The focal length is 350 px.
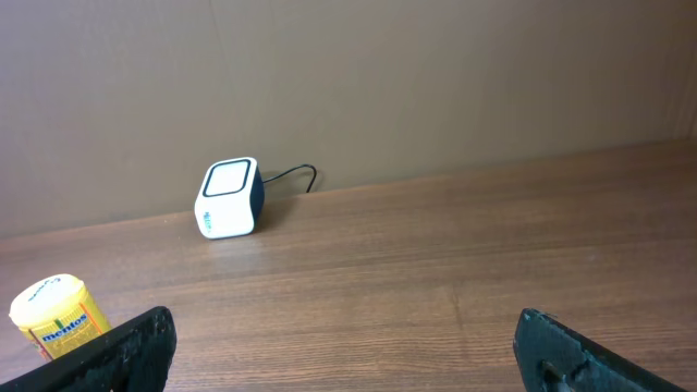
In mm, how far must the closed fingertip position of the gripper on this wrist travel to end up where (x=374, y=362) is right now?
233

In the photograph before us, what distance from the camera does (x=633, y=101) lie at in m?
0.555

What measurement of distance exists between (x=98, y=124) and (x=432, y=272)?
63.1 cm

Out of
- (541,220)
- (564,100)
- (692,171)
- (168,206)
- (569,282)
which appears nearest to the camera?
(569,282)

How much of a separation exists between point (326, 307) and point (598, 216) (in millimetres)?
344

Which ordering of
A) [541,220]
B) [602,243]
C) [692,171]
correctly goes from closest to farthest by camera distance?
1. [602,243]
2. [541,220]
3. [692,171]

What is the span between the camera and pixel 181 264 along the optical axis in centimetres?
50.1

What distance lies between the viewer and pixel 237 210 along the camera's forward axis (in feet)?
1.727

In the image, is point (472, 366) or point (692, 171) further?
point (692, 171)

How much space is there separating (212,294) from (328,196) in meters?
0.259

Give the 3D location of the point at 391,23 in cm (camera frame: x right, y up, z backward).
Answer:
(7.0, 25.8, -53.1)

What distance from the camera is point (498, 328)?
0.307 metres

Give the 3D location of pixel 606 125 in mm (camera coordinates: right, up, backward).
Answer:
(428, 113, -574)

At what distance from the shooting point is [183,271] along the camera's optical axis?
482mm

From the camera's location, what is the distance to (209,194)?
0.546 m

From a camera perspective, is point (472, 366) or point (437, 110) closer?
point (472, 366)

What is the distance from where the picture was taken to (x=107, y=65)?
586mm

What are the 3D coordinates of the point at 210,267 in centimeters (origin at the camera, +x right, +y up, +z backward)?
(-18.3, -9.9, -48.1)

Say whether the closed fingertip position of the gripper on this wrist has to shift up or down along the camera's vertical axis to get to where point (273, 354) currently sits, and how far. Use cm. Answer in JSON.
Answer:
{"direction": "down", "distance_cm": 11.4}

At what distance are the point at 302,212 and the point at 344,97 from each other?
0.664ft

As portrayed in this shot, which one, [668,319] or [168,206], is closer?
[668,319]

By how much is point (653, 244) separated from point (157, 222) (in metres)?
0.727

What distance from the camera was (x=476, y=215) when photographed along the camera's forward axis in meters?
0.476

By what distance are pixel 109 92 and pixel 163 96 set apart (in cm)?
9.6

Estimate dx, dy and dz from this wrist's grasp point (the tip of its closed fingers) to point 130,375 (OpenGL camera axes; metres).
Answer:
(-0.047, -0.005, 0.017)

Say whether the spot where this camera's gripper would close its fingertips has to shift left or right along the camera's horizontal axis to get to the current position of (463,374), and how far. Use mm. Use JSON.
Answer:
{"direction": "right", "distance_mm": 93}

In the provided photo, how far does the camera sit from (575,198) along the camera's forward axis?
0.468 m
